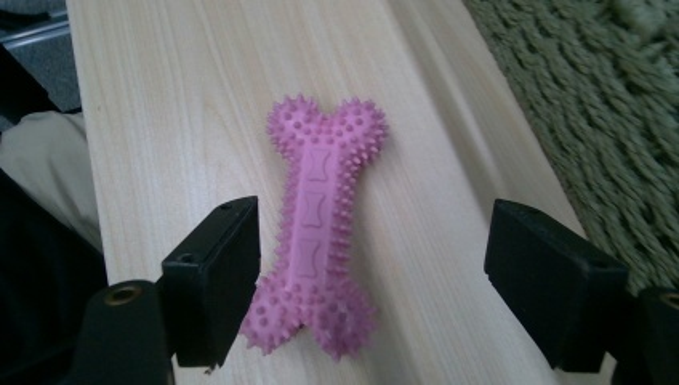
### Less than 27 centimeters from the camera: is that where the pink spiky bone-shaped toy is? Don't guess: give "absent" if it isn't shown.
Yes.

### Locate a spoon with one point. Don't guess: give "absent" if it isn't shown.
absent

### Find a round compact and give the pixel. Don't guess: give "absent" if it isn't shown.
absent

